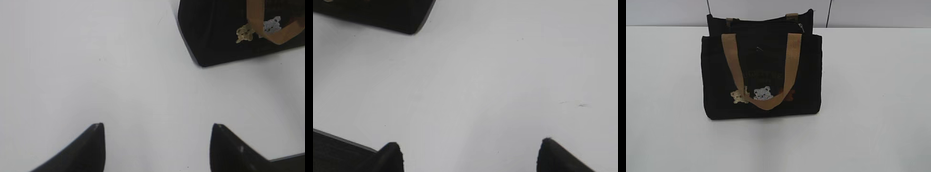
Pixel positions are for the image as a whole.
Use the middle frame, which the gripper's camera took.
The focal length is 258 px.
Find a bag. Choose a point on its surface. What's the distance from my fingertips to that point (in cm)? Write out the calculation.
Where the fingertips would meet: at (472, 161), depth ≈ 12.1 cm
Bag: at (388, 8), depth ≈ 39.3 cm
Ahead = object depth - fingertip depth = 39.3 - 12.1 = 27.2 cm
Right of the fingertips ≈ -12.8 cm
Down from the fingertips ≈ -17.5 cm
Straight-line distance = √(ahead² + right² + down²) = √(27.2² + (-12.8)² + (-17.5)²) = 34.8 cm
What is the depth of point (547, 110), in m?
0.362
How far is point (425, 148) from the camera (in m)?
0.327
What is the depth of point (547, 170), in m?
0.109
